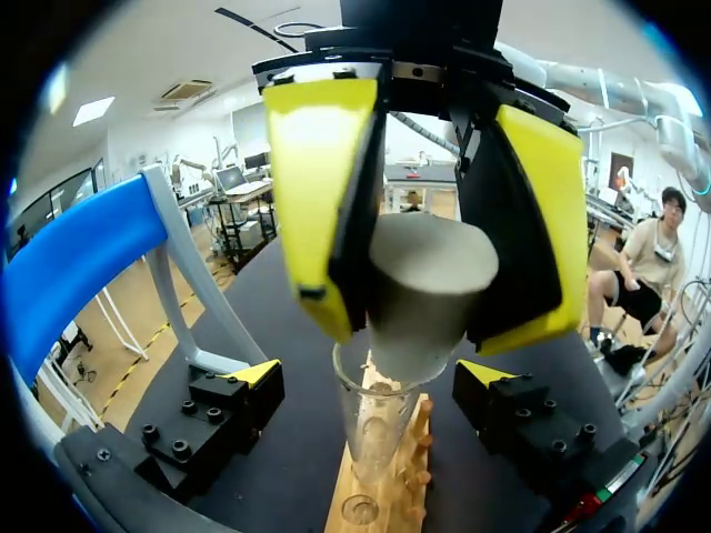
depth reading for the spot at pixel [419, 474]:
14.8 cm
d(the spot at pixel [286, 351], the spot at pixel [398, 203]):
160.5 cm
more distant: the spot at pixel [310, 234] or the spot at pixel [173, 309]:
the spot at pixel [173, 309]
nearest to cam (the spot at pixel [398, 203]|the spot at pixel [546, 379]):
the spot at pixel [546, 379]
